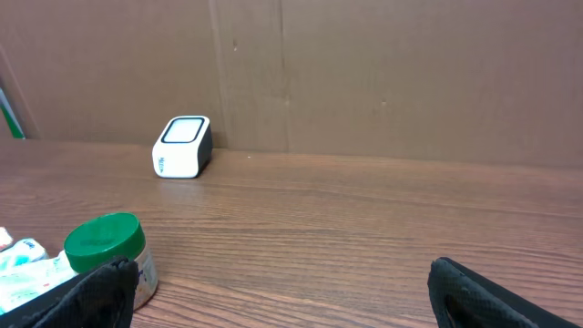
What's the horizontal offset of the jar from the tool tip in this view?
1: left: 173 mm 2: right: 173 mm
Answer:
1
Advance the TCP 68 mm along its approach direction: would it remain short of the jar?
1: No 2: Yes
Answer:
2
